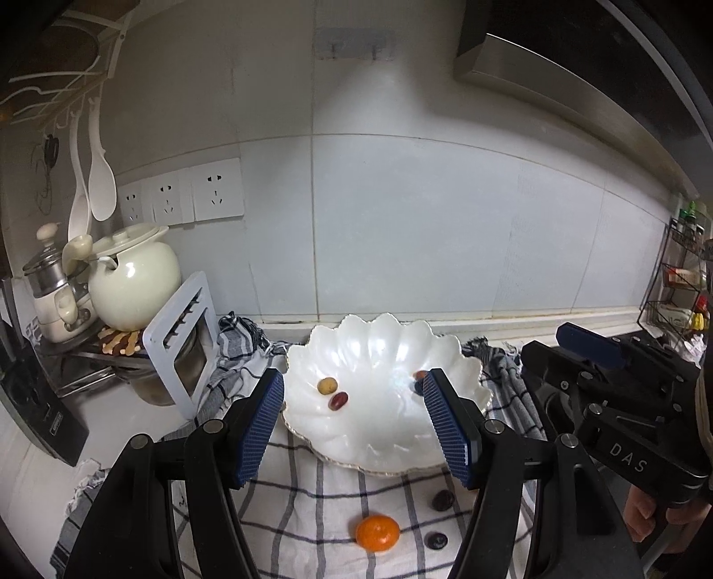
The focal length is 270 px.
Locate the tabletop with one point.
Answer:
(112,414)

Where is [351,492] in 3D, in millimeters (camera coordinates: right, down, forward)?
(-2, 220, 264)

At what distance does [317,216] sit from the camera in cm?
38.8

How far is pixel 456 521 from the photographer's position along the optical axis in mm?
221

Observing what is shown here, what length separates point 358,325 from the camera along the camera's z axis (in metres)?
0.46

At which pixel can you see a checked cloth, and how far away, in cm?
(312, 503), 24.8 cm

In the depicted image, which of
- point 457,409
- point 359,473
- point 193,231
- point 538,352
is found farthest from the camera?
point 193,231

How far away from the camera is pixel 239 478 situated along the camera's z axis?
6.0 centimetres

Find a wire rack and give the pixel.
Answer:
[678,285]

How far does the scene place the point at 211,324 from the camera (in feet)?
1.38

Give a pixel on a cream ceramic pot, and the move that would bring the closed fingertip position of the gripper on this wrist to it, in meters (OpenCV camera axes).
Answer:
(134, 281), offset (-0.280, -0.062, 0.137)

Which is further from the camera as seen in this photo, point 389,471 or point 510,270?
point 510,270

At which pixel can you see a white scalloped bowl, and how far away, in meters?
(383,352), 0.451 meters

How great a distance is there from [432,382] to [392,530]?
0.707ft

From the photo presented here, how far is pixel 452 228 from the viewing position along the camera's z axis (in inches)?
15.97

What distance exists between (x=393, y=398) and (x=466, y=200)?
0.32 meters

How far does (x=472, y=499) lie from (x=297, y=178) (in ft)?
1.58

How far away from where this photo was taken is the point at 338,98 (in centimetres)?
29.7

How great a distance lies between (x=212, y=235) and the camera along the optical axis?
39.0 cm

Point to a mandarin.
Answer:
(377, 532)

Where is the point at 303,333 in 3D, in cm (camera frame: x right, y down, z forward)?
(-8.7, 5.4, 47.5)

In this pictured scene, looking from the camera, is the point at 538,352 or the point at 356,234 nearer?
the point at 538,352

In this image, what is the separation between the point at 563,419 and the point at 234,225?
0.58 m
